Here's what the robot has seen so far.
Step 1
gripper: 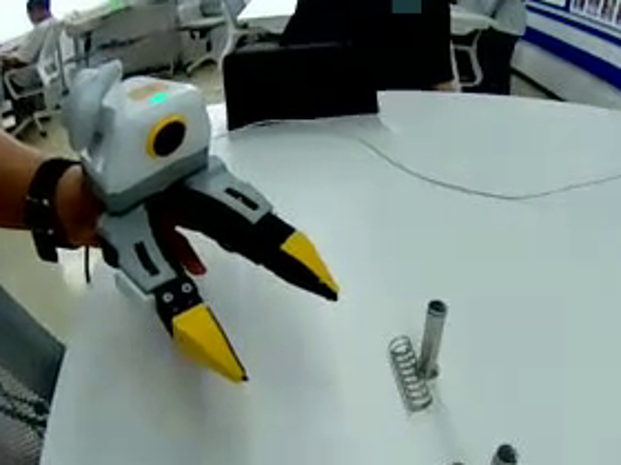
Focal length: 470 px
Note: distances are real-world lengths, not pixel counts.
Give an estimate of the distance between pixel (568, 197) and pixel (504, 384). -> 30.5 centimetres
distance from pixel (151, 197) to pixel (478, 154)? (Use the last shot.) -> 43.4 centimetres
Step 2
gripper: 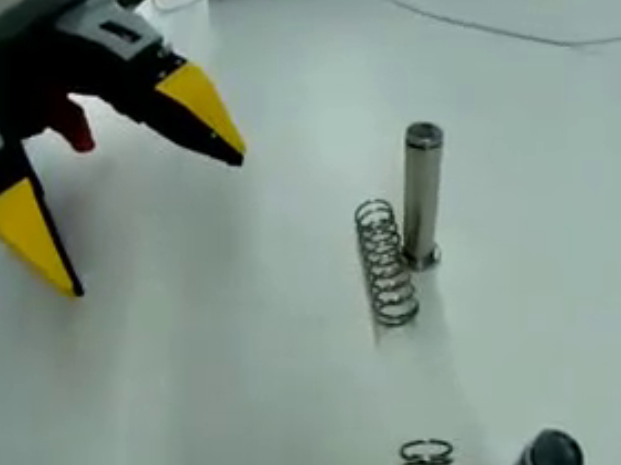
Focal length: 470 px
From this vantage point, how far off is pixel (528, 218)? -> 18.4 centimetres
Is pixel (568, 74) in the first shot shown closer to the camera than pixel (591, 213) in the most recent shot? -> No
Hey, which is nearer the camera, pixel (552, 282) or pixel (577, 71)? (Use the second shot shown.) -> Pixel (552, 282)
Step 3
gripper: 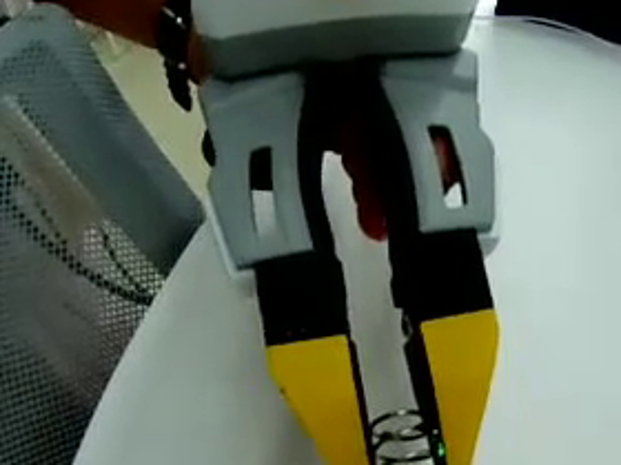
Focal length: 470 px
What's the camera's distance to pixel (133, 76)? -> 240.8 centimetres
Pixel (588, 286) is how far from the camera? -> 20.5 centimetres
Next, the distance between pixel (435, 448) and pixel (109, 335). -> 21.0 centimetres
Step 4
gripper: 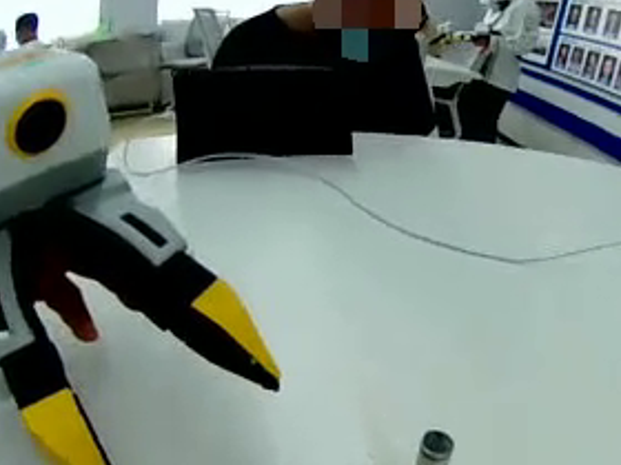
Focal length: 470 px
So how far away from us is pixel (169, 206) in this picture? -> 44.8 centimetres
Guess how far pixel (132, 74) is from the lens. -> 411.7 centimetres
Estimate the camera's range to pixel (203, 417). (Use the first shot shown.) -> 27.1 centimetres
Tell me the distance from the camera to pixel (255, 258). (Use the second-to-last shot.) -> 12.0 centimetres
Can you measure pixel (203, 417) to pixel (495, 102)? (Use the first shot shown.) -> 72.2 centimetres
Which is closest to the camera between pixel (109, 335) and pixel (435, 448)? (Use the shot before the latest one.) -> Pixel (435, 448)
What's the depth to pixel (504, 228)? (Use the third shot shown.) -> 23.7 centimetres
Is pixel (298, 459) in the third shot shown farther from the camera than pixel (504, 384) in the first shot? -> No
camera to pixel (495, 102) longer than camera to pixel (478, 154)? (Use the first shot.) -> Yes
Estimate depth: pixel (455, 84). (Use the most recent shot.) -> 211.7 centimetres
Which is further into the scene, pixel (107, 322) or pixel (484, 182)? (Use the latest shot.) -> Pixel (484, 182)
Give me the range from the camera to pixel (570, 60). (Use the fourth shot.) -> 291.2 centimetres
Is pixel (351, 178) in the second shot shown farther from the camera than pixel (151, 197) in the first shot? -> No
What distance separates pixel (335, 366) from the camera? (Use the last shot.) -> 25.3 centimetres
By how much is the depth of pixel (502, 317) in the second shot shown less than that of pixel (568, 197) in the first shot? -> 33.0 centimetres
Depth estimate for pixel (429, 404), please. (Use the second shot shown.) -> 13.4 centimetres
